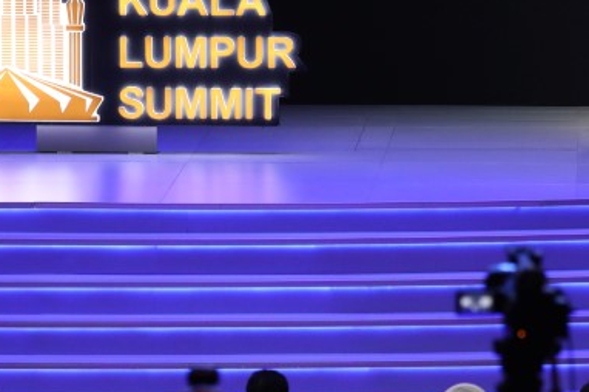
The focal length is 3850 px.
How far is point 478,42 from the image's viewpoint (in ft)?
98.1

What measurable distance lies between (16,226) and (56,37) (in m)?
4.49

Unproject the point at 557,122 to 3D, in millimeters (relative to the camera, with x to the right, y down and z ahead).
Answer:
(1897, -529, 27719)

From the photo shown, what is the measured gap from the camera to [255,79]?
77.4 ft

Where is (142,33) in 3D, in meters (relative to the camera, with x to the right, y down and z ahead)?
(-0.93, -1.00, 23.67)

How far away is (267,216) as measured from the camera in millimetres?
19328

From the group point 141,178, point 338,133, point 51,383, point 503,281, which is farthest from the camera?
point 338,133

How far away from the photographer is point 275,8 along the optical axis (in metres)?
29.8

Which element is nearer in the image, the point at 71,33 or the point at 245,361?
the point at 245,361

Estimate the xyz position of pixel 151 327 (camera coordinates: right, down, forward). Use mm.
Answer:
(-658, 609, 17780)

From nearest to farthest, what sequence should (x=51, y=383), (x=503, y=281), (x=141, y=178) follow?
(x=503, y=281) < (x=51, y=383) < (x=141, y=178)

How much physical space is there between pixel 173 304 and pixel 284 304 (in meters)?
0.52

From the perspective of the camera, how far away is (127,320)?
18.0 m

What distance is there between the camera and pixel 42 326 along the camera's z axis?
58.6 ft

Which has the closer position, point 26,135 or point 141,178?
point 141,178

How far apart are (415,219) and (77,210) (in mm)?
1694

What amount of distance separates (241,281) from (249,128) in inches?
373

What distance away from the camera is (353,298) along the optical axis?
18156 millimetres

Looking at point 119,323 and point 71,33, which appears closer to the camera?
point 119,323

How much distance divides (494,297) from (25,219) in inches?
422

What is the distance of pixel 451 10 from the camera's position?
1175 inches

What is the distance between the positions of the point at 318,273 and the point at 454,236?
84 cm

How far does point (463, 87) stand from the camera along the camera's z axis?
30.1 meters
